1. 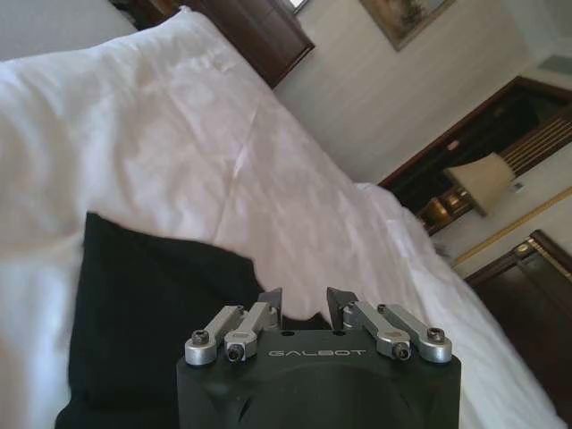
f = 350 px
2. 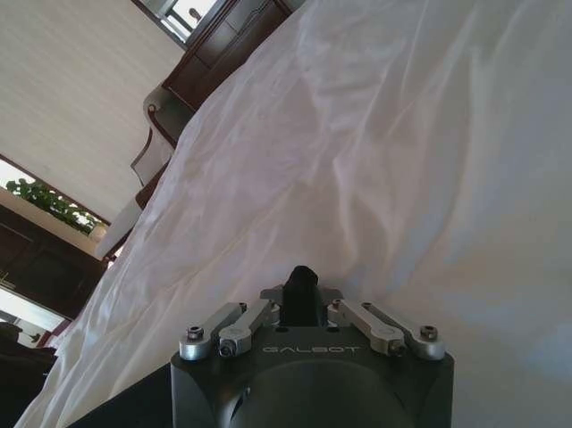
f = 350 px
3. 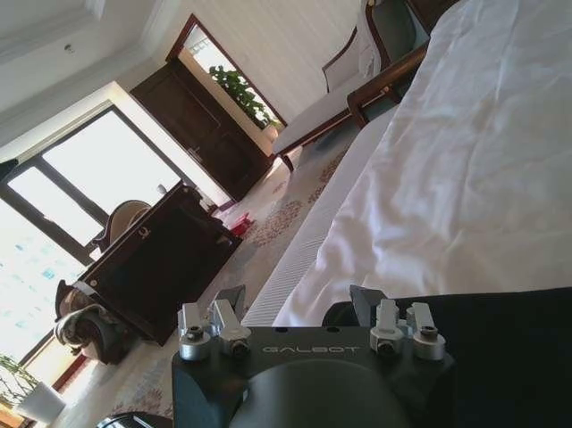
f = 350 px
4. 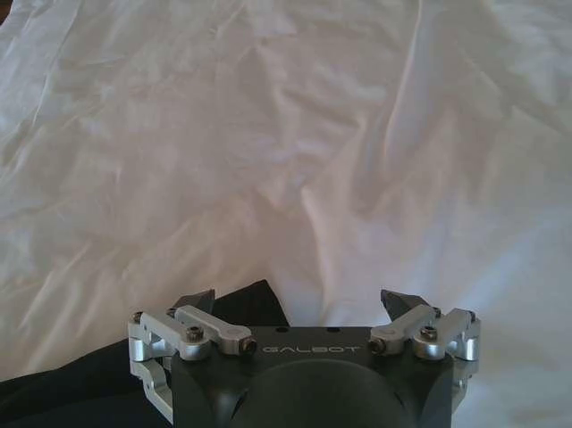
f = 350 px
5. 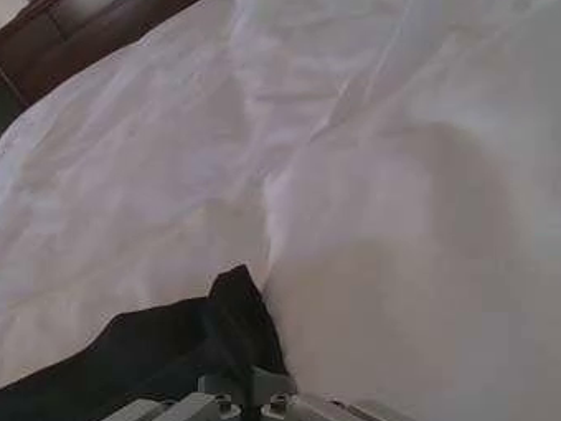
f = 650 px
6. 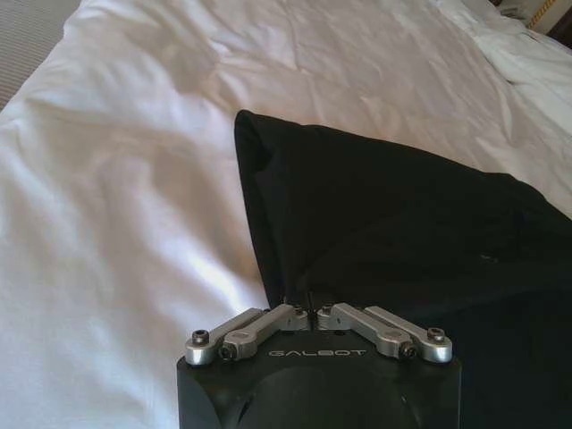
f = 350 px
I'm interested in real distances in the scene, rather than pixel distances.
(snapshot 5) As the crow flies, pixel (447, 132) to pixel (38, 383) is 0.28 m.
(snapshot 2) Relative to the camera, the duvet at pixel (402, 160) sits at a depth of 0.24 m.
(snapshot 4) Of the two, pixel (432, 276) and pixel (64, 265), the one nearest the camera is pixel (432, 276).
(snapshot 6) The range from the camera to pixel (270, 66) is 0.48 m.
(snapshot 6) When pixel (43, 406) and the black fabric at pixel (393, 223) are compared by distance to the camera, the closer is pixel (43, 406).
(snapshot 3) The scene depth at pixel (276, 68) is 4.09 m.
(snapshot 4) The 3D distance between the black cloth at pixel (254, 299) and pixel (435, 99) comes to 0.30 m.
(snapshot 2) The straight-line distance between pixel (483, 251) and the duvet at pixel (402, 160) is 0.10 m.
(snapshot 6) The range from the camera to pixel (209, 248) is 0.27 m.
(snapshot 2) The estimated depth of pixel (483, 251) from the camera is 0.16 m.
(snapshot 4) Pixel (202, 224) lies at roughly 0.37 m from the camera.
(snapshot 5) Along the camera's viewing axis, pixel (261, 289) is 0.37 m out.
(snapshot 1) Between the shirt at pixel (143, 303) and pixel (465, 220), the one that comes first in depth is the shirt at pixel (143, 303).
